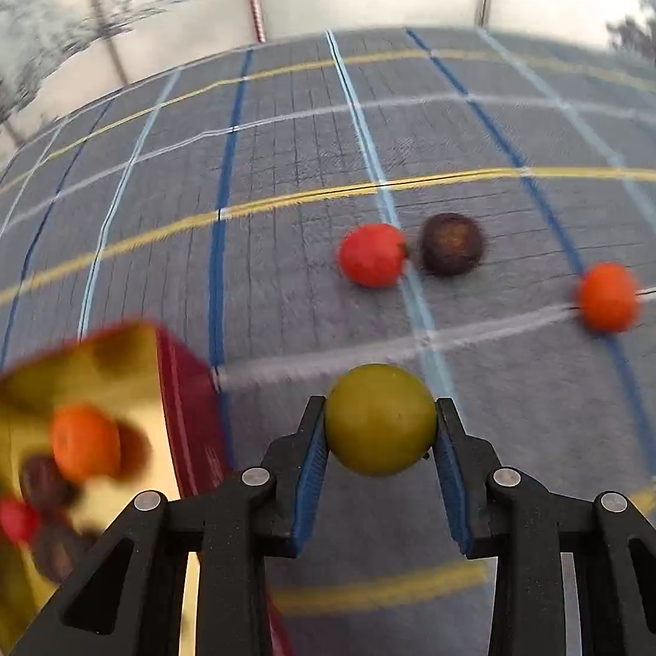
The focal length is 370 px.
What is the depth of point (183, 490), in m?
0.097
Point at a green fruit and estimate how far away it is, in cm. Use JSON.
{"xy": [378, 409], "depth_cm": 10.0}
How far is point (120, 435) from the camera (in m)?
0.148
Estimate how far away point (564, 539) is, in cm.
6.0
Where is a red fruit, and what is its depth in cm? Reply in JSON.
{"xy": [372, 254], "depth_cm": 17.0}
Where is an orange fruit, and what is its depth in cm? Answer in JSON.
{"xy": [84, 436], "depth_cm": 12.0}
